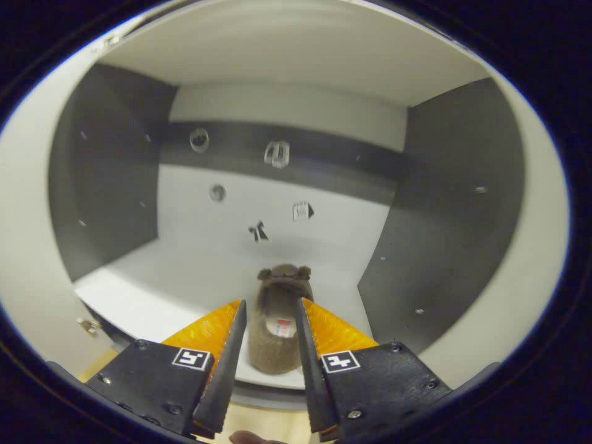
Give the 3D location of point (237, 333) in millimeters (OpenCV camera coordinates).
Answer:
(-33, 75, 96)

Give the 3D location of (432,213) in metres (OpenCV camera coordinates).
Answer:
(0.177, -0.013, 0.208)

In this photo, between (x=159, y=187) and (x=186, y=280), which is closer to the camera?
(x=186, y=280)

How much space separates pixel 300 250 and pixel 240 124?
297 mm

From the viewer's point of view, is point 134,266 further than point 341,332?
Yes

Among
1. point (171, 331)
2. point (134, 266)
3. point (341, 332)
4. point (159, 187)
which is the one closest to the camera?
point (341, 332)

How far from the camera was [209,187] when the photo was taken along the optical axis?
1.158 ft

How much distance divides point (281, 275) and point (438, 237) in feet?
0.682

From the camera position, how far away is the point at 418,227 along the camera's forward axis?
236 mm

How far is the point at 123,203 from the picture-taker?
256mm

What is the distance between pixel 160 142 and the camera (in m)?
0.314

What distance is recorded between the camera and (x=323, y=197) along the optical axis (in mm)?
345

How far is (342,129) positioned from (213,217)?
0.313m

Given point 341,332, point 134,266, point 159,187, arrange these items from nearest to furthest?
point 341,332 → point 134,266 → point 159,187

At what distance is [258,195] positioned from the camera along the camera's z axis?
1.156 feet

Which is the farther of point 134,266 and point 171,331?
point 134,266

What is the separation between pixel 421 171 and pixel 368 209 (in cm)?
13.0

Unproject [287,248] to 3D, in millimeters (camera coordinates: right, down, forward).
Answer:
(-17, 57, 377)

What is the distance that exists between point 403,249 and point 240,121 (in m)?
0.372

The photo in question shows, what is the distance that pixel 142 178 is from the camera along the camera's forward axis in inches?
11.71

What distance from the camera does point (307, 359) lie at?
0.250ft

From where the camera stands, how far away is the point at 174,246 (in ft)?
1.258

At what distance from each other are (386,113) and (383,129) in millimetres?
43
